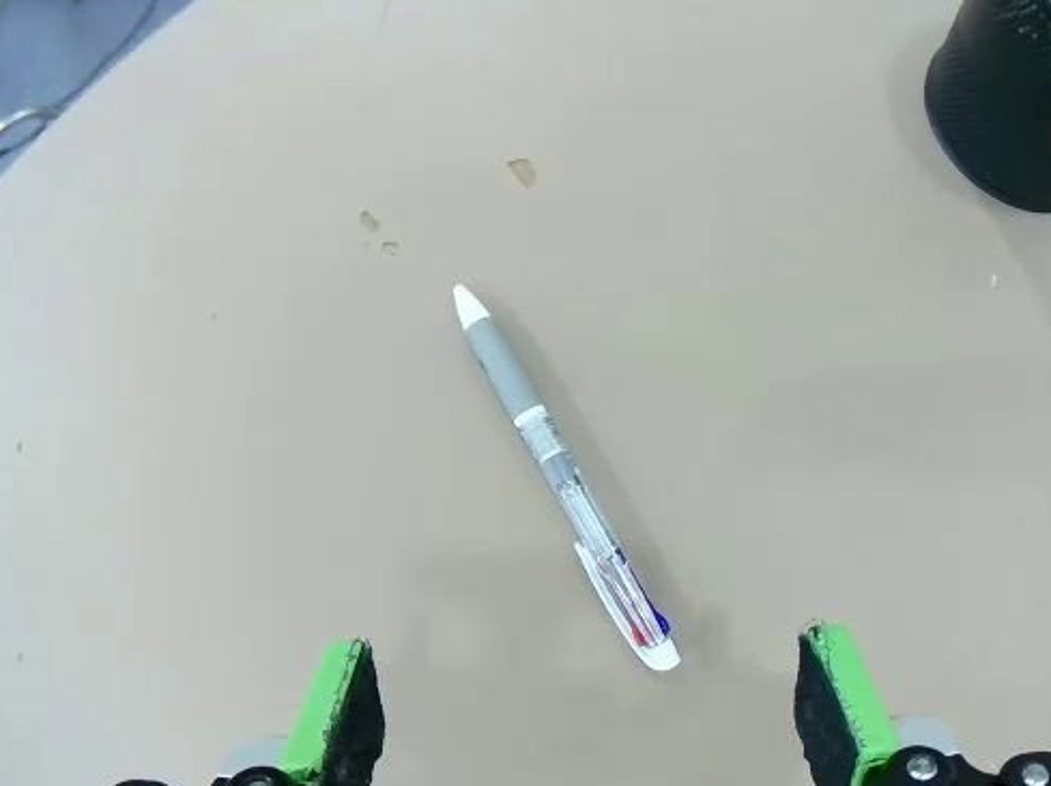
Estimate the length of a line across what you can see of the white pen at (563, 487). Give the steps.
Actual size ≈ 13.9 cm
Edges: (454, 294), (667, 669)
Size in pixels = sqrt((667 - 454)^2 + (669 - 294)^2) = 431 px
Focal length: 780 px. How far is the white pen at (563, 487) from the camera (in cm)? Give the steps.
Distance = focal length * actual size / size in pixels = 780 * 13.9 / 431 = 25.2 cm
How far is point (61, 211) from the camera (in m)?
0.295
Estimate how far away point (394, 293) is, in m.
0.266
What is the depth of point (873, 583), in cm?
23.3
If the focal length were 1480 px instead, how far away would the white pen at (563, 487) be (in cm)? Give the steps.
Distance = focal length * actual size / size in pixels = 1480 * 13.9 / 431 = 47.7 cm
